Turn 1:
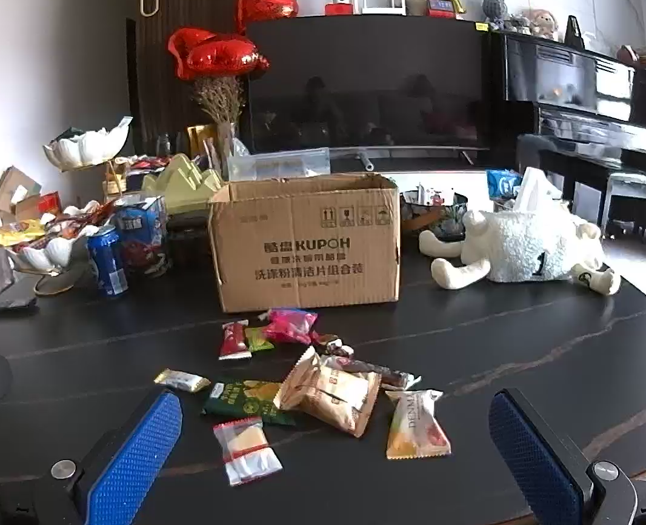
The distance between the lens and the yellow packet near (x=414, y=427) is 27.6 centimetres.
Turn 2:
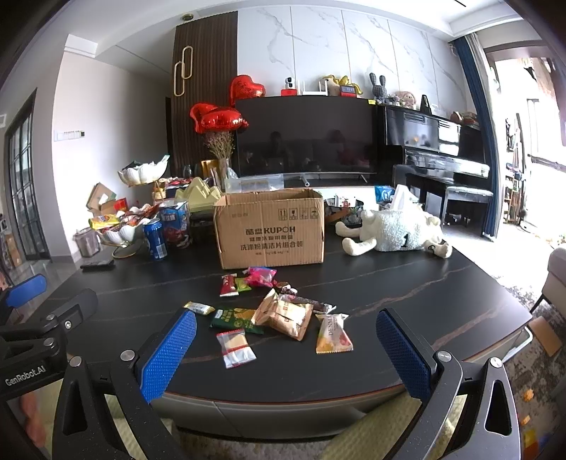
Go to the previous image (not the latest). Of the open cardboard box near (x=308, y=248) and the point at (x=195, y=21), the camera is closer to the open cardboard box near (x=308, y=248).
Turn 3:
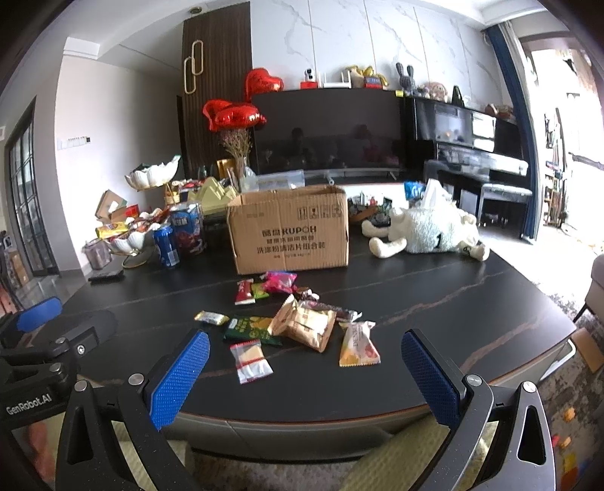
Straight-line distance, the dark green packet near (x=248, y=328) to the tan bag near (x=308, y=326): 9.2 centimetres.
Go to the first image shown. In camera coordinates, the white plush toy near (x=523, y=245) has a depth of 49.3 centimetres.
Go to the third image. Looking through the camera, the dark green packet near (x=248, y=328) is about 32.9 centimetres away.
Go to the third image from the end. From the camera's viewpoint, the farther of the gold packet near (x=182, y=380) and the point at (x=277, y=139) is the point at (x=277, y=139).
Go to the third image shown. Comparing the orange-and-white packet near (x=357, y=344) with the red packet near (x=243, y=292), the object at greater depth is the red packet.
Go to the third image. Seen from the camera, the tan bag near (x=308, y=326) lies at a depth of 30.4 centimetres.
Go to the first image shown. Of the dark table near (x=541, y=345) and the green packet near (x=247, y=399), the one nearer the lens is the green packet.
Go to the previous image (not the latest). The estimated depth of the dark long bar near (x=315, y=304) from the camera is 34.7 centimetres.
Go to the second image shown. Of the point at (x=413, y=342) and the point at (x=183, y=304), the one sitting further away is the point at (x=183, y=304).
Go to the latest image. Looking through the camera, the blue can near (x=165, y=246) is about 51.5 centimetres away.
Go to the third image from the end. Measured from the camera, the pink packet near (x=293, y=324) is 41.9 centimetres away.
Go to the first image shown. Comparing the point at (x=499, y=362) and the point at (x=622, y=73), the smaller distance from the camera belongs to the point at (x=499, y=362).
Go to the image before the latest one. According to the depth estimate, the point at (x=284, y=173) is 183.4 centimetres from the camera.
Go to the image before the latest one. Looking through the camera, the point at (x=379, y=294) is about 38.4 centimetres away.
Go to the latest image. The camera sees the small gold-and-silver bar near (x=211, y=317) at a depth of 35.6 centimetres.
